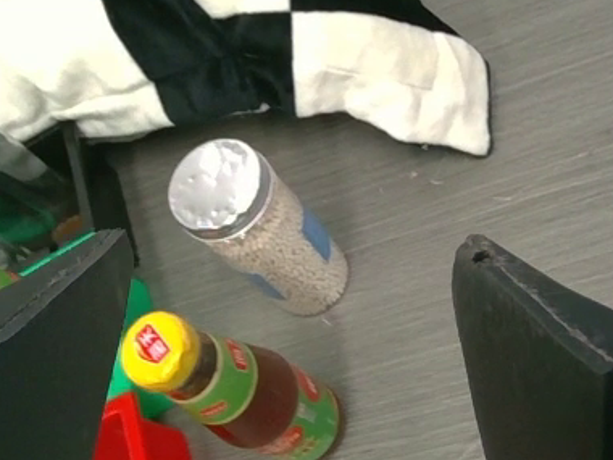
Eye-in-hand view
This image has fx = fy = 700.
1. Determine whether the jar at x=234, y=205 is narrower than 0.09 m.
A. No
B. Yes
B.
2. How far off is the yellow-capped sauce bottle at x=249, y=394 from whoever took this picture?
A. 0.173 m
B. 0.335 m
B.
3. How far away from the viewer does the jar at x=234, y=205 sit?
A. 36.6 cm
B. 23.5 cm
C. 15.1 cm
A.
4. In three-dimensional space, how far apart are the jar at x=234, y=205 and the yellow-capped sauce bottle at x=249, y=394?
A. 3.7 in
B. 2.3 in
A.
